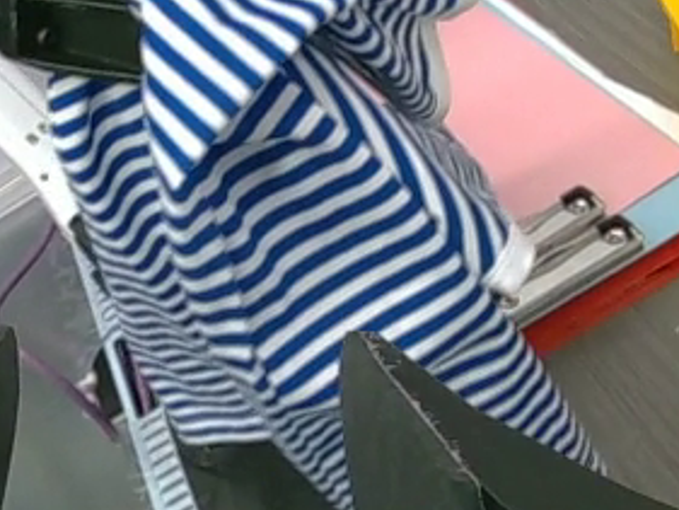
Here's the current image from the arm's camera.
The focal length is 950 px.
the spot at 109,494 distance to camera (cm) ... 64
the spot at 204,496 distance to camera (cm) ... 61
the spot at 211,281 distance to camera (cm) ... 28
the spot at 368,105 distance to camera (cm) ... 30
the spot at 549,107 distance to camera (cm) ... 68
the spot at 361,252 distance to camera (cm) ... 31
